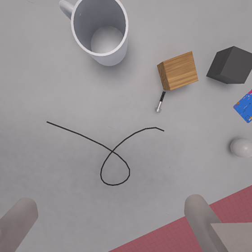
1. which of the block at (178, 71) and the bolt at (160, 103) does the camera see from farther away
The bolt.
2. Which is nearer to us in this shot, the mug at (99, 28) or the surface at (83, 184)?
The mug at (99, 28).
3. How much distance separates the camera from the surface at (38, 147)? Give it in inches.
Approx. 13.3 inches.
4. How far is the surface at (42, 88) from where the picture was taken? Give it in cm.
Approx. 30.5 centimeters.
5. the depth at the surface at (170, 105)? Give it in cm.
Approx. 31.6 centimeters.
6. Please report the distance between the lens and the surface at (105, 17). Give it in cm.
Approx. 24.0 centimeters.
